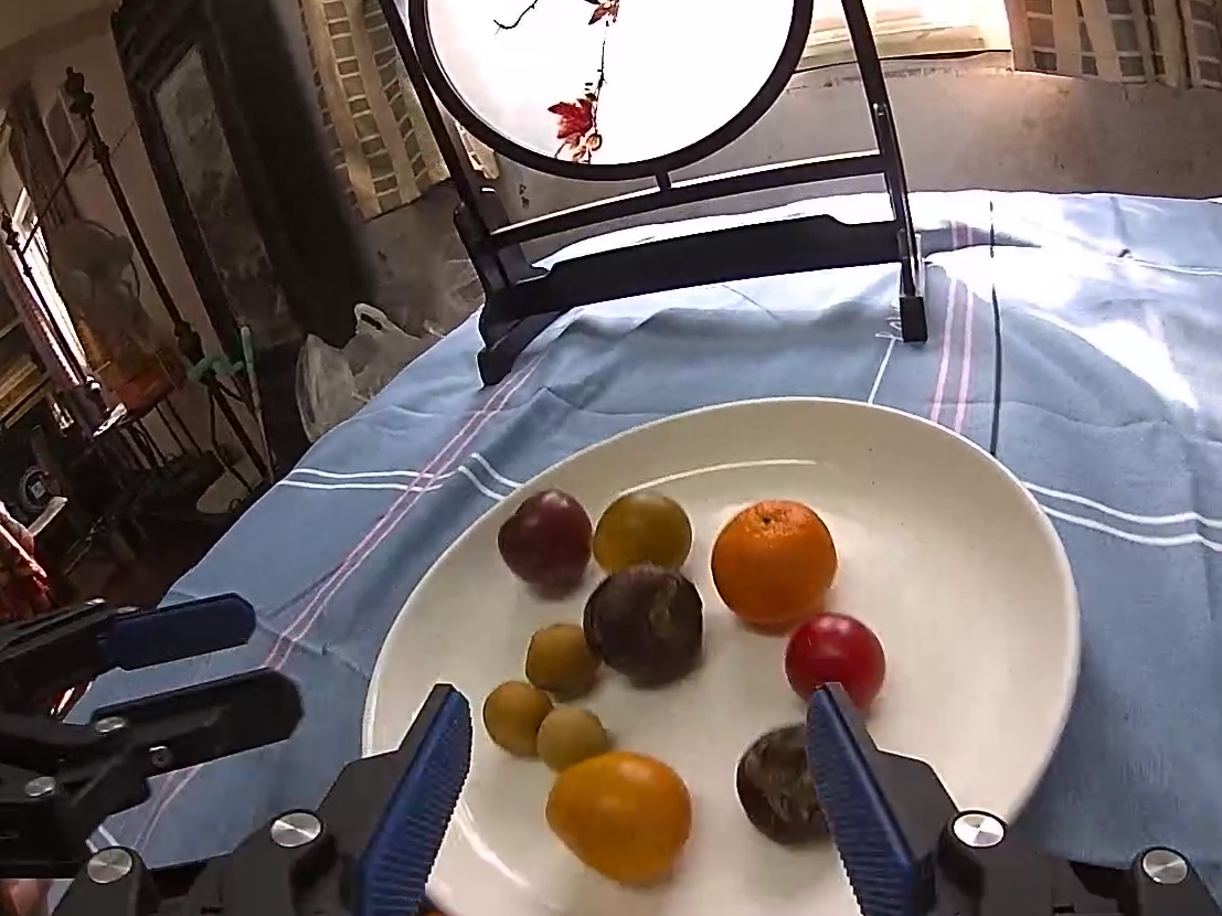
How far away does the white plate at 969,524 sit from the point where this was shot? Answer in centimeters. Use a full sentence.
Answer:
Measured from the camera, the white plate at 969,524 is 23.3 centimeters away.
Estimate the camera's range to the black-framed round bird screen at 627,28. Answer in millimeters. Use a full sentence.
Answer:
The camera sees the black-framed round bird screen at 627,28 at a depth of 393 millimeters.
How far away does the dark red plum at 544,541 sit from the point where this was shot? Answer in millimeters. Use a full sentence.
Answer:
The camera sees the dark red plum at 544,541 at a depth of 286 millimeters.
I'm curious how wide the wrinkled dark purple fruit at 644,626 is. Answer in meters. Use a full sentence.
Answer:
Width-wise, the wrinkled dark purple fruit at 644,626 comes in at 0.045 meters.
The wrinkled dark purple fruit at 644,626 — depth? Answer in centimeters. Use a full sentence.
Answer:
The camera is separated from the wrinkled dark purple fruit at 644,626 by 24.3 centimeters.
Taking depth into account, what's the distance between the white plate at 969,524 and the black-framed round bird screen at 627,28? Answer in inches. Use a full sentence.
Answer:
The Euclidean distance from the white plate at 969,524 to the black-framed round bird screen at 627,28 measures 16.2 inches.
